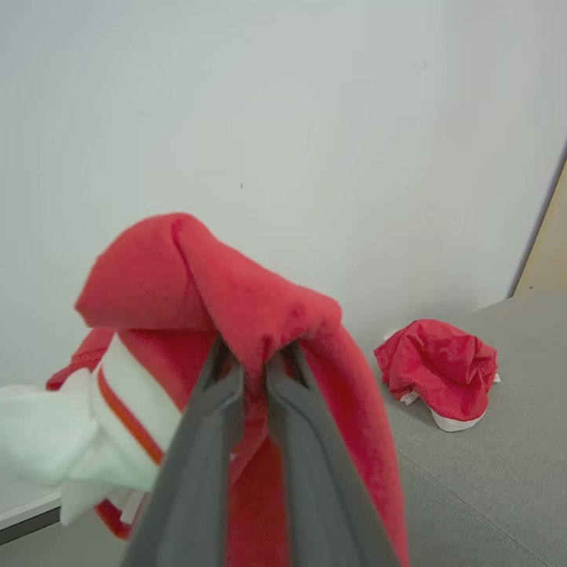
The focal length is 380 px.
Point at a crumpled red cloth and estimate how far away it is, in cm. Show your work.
Location: (438, 369)
Endpoints: (419, 398), (461, 331)
Size in pixels = sqrt((461 - 419)^2 + (398 - 331)^2) = 79 px
Actual size ≈ 11.0 cm
Depth = focal length * actual size / size in pixels = 380 * 11.0 / 79 = 52.9 cm
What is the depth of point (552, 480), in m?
0.437
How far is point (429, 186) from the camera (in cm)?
96.2
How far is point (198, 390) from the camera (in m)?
0.081
